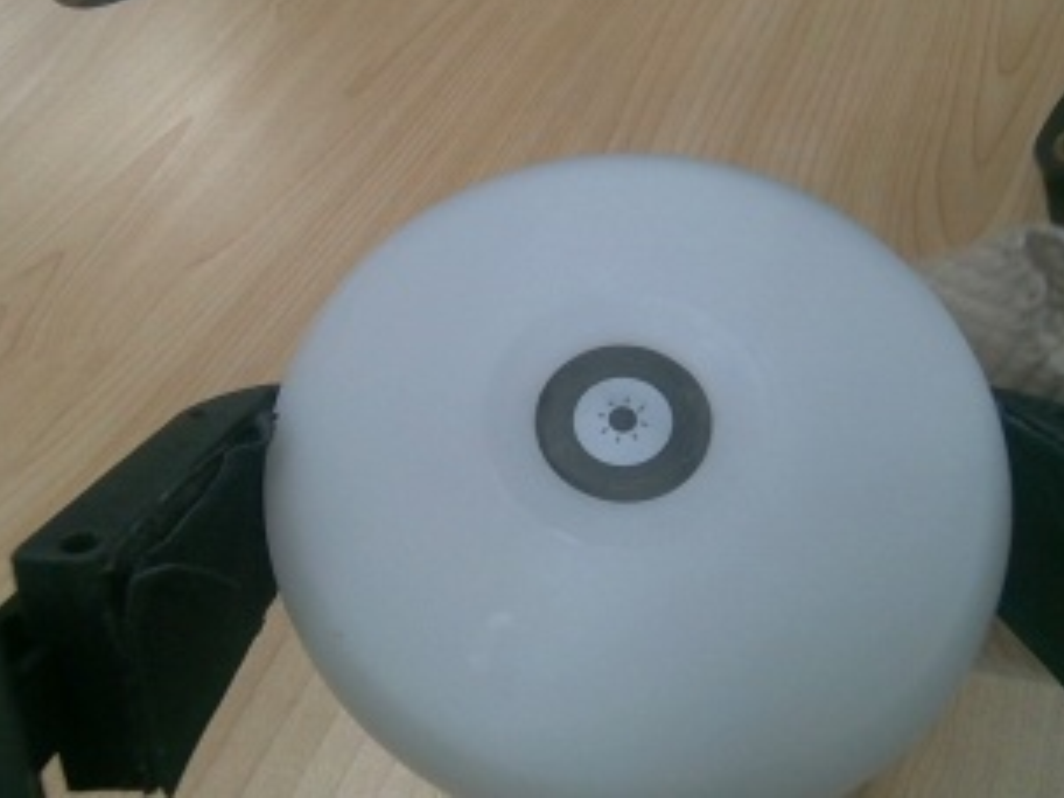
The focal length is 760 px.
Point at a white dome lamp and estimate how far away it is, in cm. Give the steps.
Location: (635, 484)
Edges: (271, 477), (1006, 477)
Size in the image = 1006 - 271 = 735 px
Real size: about 7.6 cm
Distance from the camera = focal length * real size / size in the image = 760 * 7.6 / 735 = 7.9 cm
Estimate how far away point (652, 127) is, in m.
0.274
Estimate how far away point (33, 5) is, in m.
0.340
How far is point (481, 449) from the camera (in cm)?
7.6
